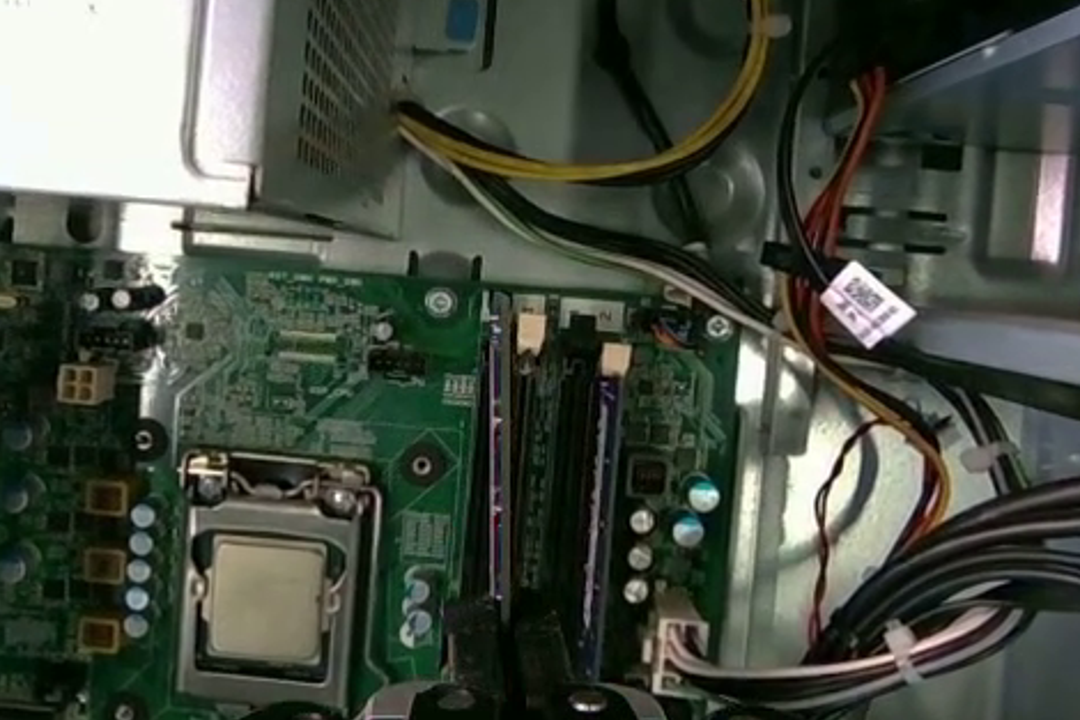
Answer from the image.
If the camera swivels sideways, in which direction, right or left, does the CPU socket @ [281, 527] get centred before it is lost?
Left
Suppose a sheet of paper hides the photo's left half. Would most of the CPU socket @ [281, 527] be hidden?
Yes
